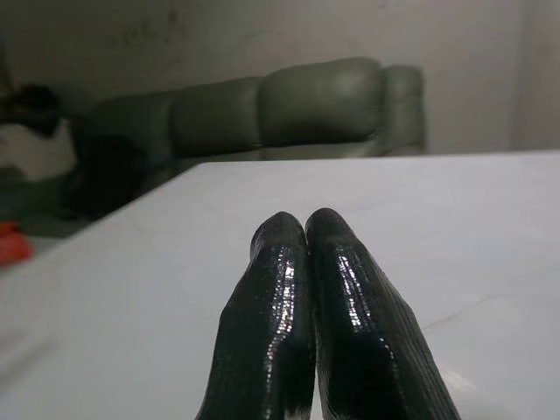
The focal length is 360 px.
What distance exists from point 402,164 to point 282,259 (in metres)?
0.839

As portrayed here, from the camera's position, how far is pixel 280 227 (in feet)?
0.277

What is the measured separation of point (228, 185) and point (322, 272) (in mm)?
730

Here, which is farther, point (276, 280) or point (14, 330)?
point (14, 330)

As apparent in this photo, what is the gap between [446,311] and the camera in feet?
0.879

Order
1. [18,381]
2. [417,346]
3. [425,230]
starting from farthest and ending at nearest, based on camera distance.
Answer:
[425,230] > [18,381] > [417,346]

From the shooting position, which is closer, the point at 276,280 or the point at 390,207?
the point at 276,280

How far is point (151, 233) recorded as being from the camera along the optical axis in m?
0.466

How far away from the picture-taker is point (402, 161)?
860 millimetres

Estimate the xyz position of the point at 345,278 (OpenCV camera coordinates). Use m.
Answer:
(0.012, 0.014, 0.067)

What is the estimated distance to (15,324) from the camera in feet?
1.005

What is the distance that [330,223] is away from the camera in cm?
8.5

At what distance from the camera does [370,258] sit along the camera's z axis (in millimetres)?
73

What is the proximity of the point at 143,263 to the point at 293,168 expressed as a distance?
1.697 feet

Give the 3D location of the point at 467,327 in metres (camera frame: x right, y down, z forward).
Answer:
(0.131, 0.086, 0.250)

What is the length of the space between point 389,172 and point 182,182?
47.3 cm

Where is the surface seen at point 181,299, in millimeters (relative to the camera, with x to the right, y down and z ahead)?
(-87, 83, 315)

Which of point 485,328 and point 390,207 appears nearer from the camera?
point 485,328

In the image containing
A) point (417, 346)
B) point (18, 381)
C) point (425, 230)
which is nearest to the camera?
point (417, 346)

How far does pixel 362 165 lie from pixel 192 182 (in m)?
0.401

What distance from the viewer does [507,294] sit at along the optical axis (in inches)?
11.00

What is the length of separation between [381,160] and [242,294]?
847mm

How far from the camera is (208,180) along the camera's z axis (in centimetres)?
83.0
